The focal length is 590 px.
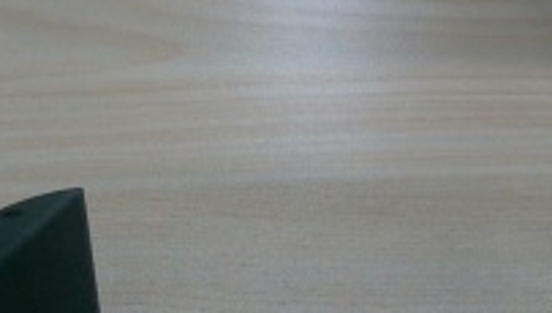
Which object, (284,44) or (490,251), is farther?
(284,44)

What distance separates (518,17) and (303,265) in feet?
0.456

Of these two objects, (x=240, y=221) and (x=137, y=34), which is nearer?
(x=240, y=221)

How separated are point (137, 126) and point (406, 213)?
83 mm

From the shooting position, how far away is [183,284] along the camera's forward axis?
0.146 metres

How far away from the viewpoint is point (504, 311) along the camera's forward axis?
140 mm

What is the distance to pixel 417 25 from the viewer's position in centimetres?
21.7

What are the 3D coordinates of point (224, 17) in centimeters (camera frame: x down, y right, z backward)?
(-5.0, -1.8, -21.7)

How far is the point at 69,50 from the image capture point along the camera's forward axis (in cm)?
20.7

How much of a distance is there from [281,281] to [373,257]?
25 millimetres

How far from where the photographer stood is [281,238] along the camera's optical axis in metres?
0.155

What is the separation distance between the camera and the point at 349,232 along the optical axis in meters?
0.156

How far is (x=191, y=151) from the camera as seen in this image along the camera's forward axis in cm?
17.4

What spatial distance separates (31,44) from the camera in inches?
8.23

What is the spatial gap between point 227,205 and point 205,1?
96 mm

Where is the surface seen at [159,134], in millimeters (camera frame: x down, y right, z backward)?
(-6, -34, -178)

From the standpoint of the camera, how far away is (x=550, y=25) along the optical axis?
0.219m

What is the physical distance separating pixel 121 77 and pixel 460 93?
111 mm

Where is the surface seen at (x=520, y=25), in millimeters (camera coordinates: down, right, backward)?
(-50, 93, -218)

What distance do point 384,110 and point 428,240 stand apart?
50 mm
